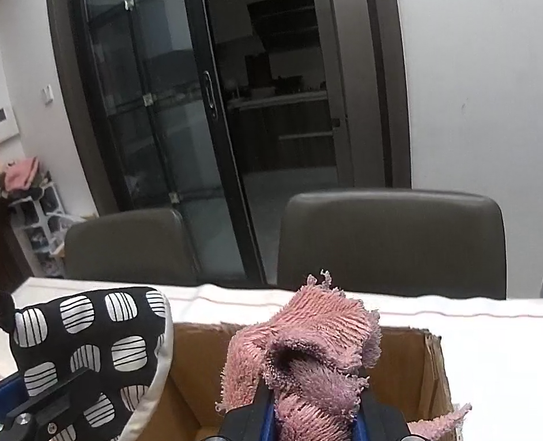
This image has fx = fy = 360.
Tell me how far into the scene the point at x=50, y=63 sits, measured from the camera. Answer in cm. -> Depth: 146.9 centimetres.
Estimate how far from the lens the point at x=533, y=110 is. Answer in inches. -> I'd say 36.2 inches.
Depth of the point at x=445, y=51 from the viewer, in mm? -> Around 967 millimetres.
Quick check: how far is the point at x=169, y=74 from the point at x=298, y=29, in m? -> I'd say 2.100 metres.
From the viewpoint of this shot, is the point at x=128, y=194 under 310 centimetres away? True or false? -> true
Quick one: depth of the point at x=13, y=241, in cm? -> Its depth is about 175.6 centimetres.
